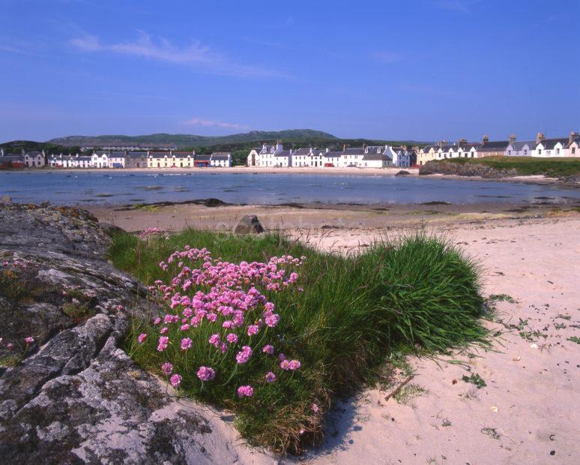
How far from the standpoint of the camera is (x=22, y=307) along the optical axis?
3.11 metres

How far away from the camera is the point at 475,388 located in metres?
3.96

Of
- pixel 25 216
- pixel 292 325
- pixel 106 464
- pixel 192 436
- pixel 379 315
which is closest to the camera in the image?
pixel 106 464

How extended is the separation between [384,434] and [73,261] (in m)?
3.23

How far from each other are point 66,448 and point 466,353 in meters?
3.67

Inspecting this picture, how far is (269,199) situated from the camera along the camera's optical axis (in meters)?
34.9

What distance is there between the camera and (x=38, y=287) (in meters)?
3.36

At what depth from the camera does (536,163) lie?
7725 cm

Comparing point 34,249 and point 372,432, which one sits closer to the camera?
point 372,432

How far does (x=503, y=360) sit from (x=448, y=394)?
0.95 m

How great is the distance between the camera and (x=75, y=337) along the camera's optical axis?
9.87 feet

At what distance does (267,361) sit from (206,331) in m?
0.48

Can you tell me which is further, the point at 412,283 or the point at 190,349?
the point at 412,283

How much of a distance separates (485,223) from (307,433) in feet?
53.6

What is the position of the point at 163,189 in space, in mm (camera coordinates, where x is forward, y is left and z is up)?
(47312, 13016, 4442)

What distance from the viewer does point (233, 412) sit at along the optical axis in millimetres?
2988

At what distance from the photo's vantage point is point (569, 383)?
4059 mm

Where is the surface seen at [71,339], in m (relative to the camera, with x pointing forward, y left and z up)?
(2.98, 1.42, -0.69)

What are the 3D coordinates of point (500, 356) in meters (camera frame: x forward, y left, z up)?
(4.52, -2.07, -1.22)

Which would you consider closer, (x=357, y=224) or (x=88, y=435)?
(x=88, y=435)

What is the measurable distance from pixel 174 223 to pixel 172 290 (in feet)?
50.8

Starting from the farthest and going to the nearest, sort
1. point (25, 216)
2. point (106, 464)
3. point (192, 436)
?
point (25, 216) → point (192, 436) → point (106, 464)

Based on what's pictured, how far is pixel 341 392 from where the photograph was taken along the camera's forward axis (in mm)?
3799
